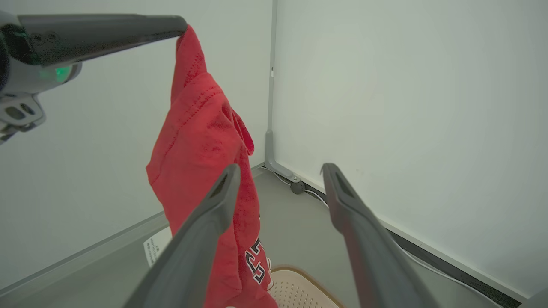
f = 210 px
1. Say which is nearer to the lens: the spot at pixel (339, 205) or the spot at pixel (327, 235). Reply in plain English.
That's the spot at pixel (339, 205).
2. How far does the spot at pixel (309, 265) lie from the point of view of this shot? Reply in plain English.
Its depth is about 0.568 m.
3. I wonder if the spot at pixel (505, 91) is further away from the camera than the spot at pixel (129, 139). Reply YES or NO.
NO.
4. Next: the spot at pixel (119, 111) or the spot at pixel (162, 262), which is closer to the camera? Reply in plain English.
Looks like the spot at pixel (162, 262).
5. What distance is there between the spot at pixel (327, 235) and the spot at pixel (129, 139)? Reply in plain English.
Just about 0.612 m.
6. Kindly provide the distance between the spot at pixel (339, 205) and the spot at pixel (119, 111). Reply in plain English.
About 0.549 m apart.
